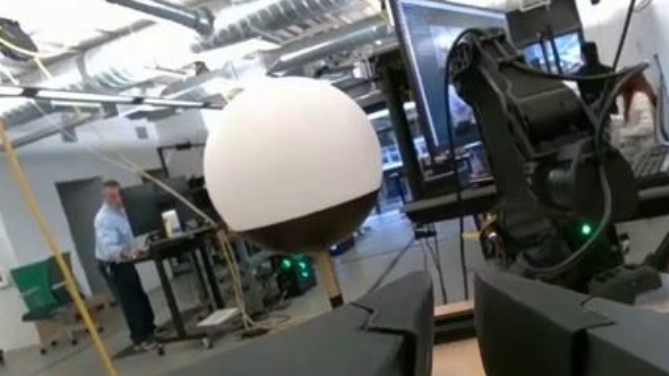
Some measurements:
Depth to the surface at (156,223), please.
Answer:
Looks like 14.6 ft.
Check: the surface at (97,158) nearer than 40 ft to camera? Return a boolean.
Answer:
True
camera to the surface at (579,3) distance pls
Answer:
The camera is 15.1 ft from the surface at (579,3).
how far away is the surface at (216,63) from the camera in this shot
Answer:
Maybe 17.7 ft.
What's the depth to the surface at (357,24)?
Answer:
That's 16.2 ft.
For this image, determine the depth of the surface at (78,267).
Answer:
Roughly 17.8 ft from the viewpoint.
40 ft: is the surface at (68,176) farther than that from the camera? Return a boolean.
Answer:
False
